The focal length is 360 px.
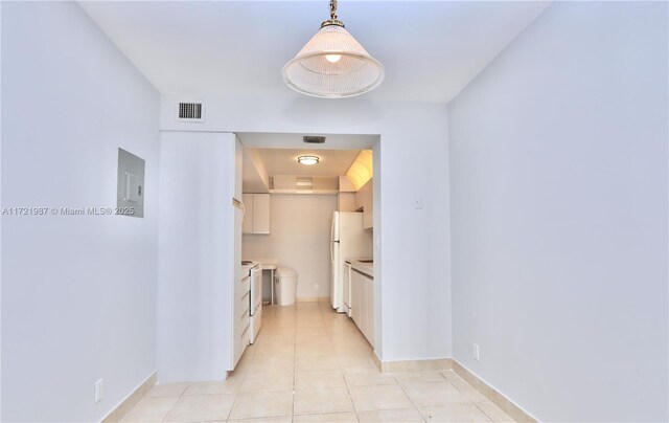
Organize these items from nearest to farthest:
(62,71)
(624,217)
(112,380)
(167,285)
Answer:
1. (624,217)
2. (62,71)
3. (112,380)
4. (167,285)

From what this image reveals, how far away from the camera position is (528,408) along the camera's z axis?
207 centimetres

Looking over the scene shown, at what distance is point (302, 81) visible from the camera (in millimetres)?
1874

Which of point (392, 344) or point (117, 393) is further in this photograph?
point (392, 344)

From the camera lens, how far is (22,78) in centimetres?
148

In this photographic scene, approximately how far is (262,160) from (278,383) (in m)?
3.23

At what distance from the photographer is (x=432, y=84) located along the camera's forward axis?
279 cm

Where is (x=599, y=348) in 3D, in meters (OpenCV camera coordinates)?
(1.16, 0.60, 1.58)

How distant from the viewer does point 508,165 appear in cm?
225

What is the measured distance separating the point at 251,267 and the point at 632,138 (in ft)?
11.2

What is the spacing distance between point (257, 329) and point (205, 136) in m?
2.31

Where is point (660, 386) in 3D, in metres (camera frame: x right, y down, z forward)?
(1.19, 0.64, 1.32)

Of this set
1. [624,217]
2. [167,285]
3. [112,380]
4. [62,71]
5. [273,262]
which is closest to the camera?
[624,217]

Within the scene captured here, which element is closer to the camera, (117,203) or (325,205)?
(117,203)

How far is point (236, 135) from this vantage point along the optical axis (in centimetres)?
308

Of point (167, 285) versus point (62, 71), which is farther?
point (167, 285)

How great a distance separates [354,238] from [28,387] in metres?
4.51

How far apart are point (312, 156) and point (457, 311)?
9.36ft

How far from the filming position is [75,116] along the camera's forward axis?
181cm

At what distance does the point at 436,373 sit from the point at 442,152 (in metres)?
1.86

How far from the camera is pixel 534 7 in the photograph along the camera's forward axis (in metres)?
1.88

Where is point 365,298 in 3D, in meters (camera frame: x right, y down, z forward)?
(0.34, 0.96, 3.99)

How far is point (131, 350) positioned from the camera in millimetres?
2402
